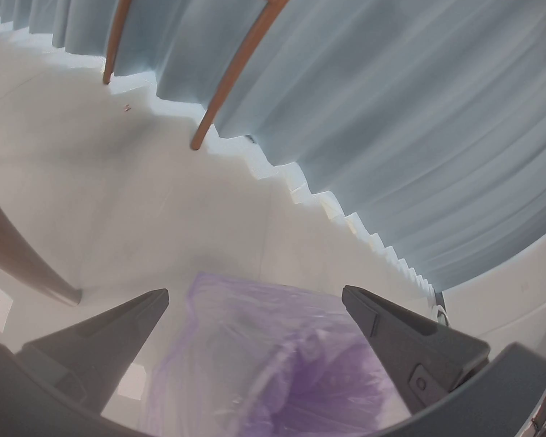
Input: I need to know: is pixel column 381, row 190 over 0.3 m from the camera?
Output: Yes
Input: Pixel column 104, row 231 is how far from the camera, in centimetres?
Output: ~24.8 cm
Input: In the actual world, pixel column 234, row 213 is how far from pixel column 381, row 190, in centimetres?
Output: ~52.6 cm
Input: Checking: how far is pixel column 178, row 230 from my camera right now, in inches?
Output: ~13.9 in
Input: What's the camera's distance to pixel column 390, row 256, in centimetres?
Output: ~103.3 cm
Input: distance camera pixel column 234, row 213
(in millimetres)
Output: ~471 mm
